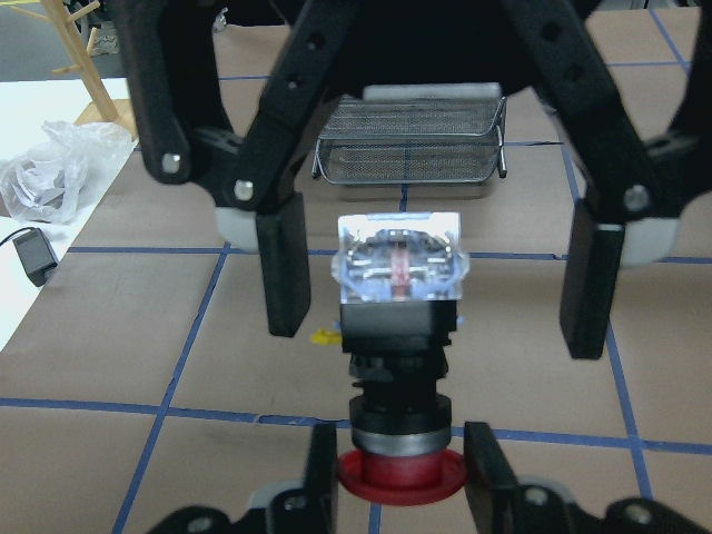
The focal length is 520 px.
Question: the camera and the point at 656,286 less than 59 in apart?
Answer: yes

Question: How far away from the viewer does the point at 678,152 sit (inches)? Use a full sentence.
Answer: The depth of the point at 678,152 is 4.5 in.

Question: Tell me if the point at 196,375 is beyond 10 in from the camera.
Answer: yes

